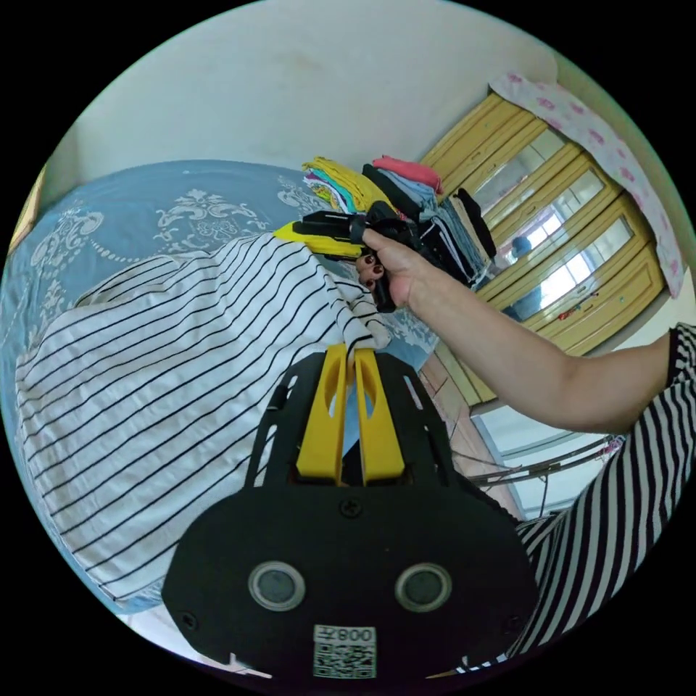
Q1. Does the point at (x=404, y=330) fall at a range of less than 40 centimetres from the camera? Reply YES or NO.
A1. NO

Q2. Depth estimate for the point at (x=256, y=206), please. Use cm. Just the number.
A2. 50.2

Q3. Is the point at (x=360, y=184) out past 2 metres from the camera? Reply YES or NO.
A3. NO

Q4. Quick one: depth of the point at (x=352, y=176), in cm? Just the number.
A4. 75.6

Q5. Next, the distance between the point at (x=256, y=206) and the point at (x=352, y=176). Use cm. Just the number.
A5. 54.6

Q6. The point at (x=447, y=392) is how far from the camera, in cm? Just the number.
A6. 160.8

